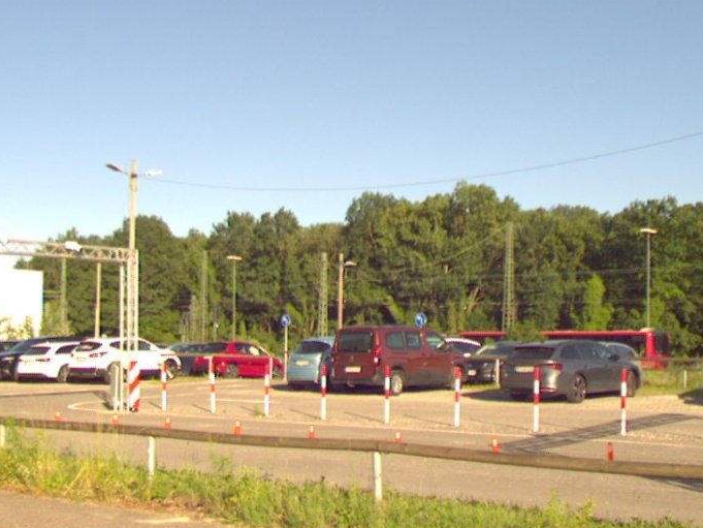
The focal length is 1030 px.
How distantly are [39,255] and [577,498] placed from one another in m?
14.1

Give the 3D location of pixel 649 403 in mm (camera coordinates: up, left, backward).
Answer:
(-3127, -6861, -23793)

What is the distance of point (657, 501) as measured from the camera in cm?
955

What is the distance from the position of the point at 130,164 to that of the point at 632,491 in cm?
3323

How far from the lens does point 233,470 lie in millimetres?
11084

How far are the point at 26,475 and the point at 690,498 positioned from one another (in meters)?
6.86

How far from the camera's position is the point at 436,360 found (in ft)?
94.3

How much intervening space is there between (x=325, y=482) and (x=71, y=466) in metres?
3.07

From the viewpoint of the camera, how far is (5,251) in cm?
2021

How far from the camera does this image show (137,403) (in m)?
22.1

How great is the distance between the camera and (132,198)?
40721mm

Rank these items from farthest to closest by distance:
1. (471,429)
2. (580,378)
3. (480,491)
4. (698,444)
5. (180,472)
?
(580,378)
(471,429)
(698,444)
(180,472)
(480,491)

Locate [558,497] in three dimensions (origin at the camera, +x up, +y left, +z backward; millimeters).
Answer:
(-2200, -1998, -9921)

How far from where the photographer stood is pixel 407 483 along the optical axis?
36.4 ft

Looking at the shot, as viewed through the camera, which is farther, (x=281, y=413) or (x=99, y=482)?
(x=281, y=413)

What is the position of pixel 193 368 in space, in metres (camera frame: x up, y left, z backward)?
(-3.87, 6.06, -39.02)

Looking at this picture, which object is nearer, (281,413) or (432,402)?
(281,413)

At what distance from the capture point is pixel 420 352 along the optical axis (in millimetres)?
28044

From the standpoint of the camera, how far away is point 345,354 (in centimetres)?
2733

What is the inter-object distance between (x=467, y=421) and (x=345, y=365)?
8510 mm

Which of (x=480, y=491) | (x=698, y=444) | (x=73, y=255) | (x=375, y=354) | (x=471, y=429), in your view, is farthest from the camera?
(x=375, y=354)

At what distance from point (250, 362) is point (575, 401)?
1816 centimetres

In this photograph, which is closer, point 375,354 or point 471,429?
point 471,429
